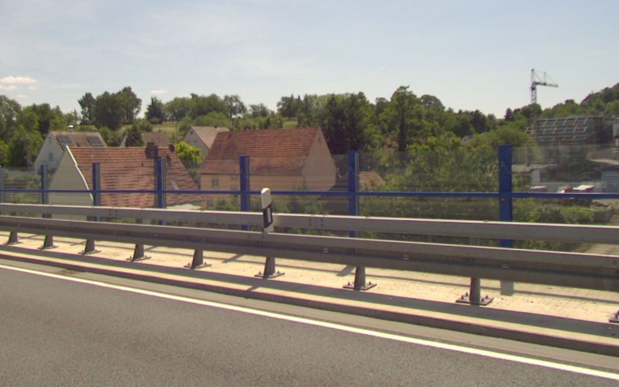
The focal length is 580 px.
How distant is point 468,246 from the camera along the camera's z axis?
6.13m

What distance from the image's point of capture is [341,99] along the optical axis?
264 feet

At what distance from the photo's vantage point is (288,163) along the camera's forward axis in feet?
221

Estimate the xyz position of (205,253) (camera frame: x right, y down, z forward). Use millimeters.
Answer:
(-1706, 957, 9393)

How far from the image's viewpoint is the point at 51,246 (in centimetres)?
1058

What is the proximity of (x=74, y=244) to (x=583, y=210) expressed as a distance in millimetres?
60979

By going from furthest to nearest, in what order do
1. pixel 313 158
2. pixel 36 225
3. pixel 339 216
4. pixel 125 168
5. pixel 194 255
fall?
pixel 313 158 → pixel 125 168 → pixel 36 225 → pixel 194 255 → pixel 339 216

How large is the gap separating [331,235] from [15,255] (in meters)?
6.56

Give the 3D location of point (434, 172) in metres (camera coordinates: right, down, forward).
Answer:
(7.67, -1.34, 37.89)

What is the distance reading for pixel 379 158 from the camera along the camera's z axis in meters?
82.3

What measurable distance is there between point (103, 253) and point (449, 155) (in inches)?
1321

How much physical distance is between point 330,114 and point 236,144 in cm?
1412

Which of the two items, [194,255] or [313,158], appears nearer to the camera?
[194,255]

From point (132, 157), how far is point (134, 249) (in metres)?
49.6

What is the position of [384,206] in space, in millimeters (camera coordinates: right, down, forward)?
(4939, 795, 40349)

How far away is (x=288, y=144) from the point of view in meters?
69.5

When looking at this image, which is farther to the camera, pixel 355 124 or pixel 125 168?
pixel 355 124

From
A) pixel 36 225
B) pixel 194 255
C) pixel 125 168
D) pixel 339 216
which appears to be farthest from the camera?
pixel 125 168

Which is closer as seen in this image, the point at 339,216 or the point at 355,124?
the point at 339,216

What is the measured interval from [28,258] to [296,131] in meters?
61.3

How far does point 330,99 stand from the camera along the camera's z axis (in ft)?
265

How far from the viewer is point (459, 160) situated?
38792 millimetres

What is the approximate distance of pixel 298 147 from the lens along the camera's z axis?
68.4m
